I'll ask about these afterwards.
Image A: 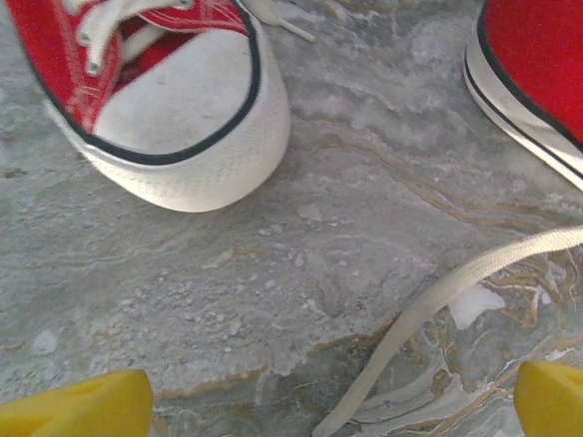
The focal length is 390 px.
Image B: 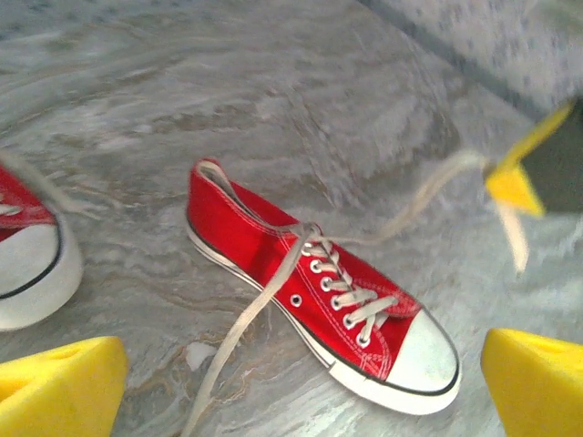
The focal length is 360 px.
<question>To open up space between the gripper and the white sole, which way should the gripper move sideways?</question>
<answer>right</answer>
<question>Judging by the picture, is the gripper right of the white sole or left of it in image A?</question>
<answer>left</answer>
